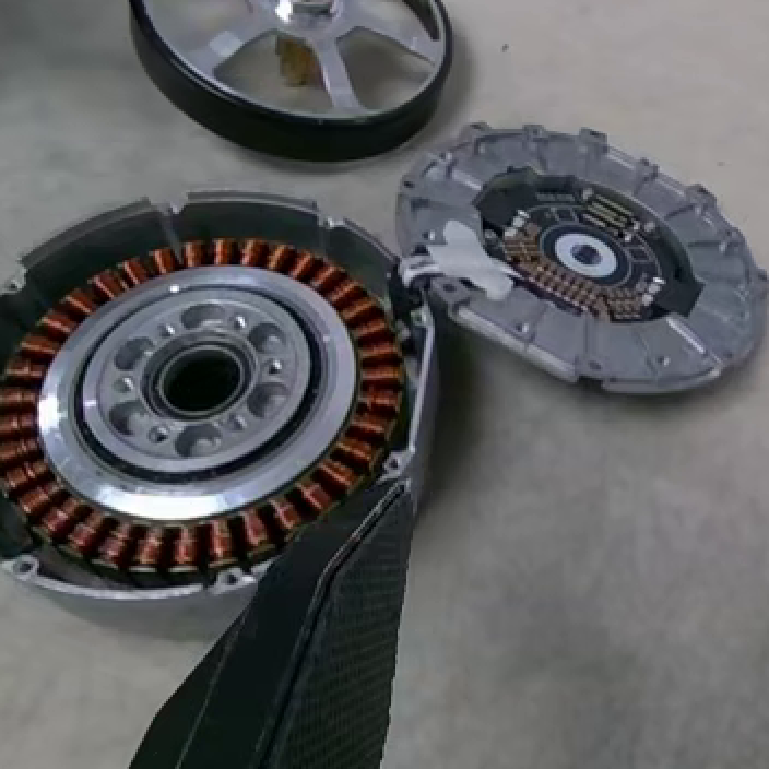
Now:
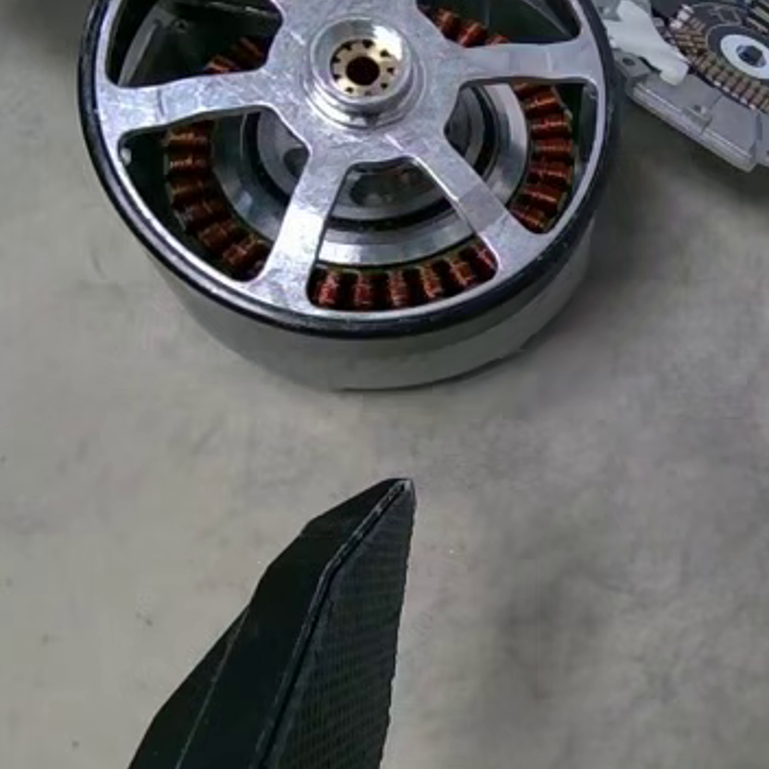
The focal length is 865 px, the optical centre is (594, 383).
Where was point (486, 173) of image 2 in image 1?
[313, 409]
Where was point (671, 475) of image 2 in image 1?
[517, 692]
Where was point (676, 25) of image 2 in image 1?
[510, 233]
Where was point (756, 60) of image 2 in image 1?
[591, 258]
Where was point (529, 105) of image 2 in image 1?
[358, 334]
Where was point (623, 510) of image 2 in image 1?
[467, 735]
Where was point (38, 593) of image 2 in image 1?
out of view
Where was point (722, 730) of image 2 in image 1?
out of view
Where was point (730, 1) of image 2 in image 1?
[568, 199]
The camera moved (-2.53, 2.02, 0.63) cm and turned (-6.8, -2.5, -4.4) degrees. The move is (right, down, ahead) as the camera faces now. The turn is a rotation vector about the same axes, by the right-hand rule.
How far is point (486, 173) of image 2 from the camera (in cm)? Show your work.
Match in image 1: (313, 409)
Lens distortion: small
With the camera's turn undone = (313, 409) rotated by (6.8, 2.5, 4.4) degrees = (356, 286)
Disparity in x = 356 - 486 = -130 px
Pixels from centre = 356 - 594 = -238 px
Depth = (focal length * move right - pixels from centre * move ahead) / disparity = (865 * (-2.53) - (-238) * 0.63) / (-130) = (-2188.45 - (-149.94)) / (-130) = -2038.51 / (-130) = 15.7 cm
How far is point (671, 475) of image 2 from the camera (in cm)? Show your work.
Match in image 1: (517, 692)
Lens distortion: small
With the camera's turn undone = (517, 692) rotated by (6.8, 2.5, 4.4) degrees = (538, 575)
Disparity in x = 538 - 671 = -133 px
Pixels from centre = 538 - 594 = -56 px
Depth = (focal length * move right - pixels from centre * move ahead) / disparity = (865 * (-2.53) - (-56) * 0.63) / (-133) = (-2188.45 - (-35.28)) / (-133) = -2153.17 / (-133) = 16.2 cm
